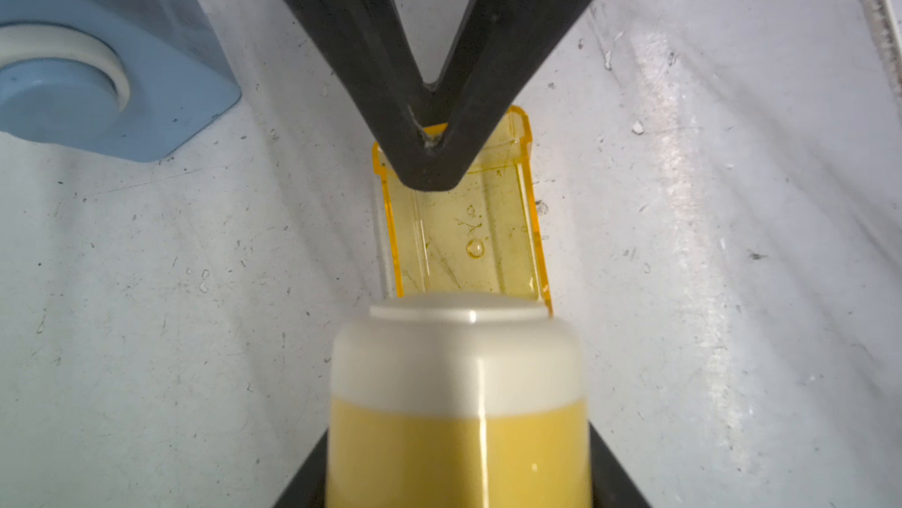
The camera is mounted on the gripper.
The TCP reaches the yellow translucent tray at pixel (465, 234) after a tool-frame translation of 0.8 cm to the right, 1.5 cm up and 5.8 cm forward.
To be level with the light blue pencil sharpener, the gripper must still advance 4.2 cm.
Relative to where the gripper currently aims, the light blue pencil sharpener lies 10.1 cm to the left and 7.9 cm up.
